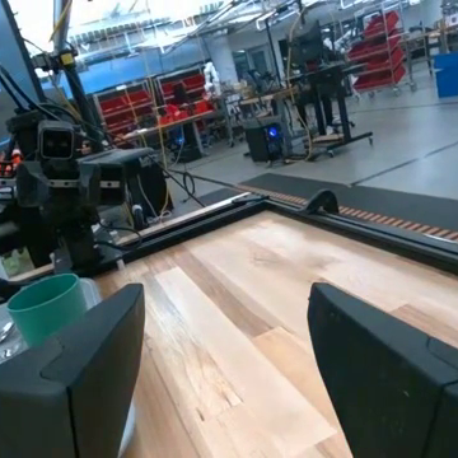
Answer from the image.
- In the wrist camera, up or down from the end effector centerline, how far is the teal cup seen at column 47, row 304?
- 15.8 centimeters down.
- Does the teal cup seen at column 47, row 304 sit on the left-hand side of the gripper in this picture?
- Yes.
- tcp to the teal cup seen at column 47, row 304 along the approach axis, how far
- 26.3 centimeters.
